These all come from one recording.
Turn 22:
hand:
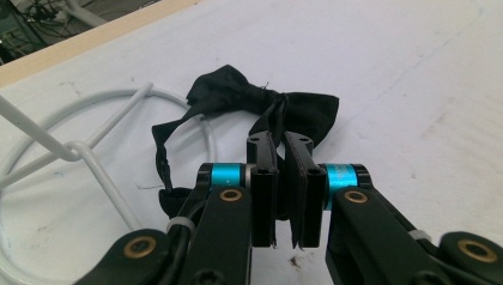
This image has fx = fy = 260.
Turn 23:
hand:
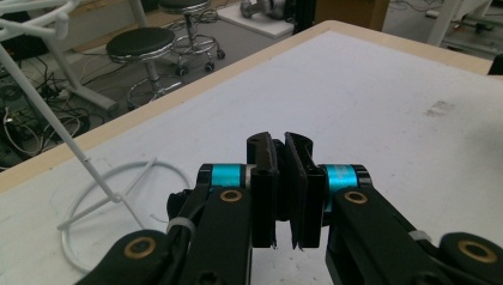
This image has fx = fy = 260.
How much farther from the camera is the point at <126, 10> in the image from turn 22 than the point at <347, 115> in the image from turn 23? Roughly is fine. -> 106 centimetres
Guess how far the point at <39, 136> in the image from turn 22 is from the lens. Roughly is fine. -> approx. 12 centimetres
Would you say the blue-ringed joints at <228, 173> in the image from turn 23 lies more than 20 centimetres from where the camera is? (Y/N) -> N
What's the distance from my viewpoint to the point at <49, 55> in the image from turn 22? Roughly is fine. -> approx. 26 centimetres
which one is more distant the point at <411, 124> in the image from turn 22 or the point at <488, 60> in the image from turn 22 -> the point at <488, 60> in the image from turn 22
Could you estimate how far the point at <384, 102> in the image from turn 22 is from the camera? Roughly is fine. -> approx. 18 centimetres
